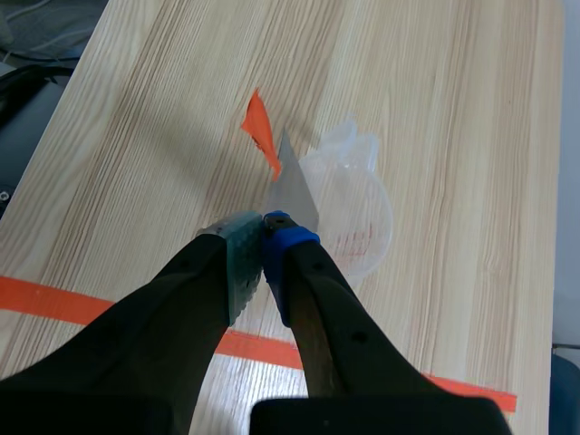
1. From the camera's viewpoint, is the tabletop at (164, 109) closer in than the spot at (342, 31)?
yes
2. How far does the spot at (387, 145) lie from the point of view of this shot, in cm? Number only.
39.0
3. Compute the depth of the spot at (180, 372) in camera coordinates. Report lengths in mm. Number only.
80
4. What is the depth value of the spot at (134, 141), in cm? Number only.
28.2
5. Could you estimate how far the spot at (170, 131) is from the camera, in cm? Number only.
29.5
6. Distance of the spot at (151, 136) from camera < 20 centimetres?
no
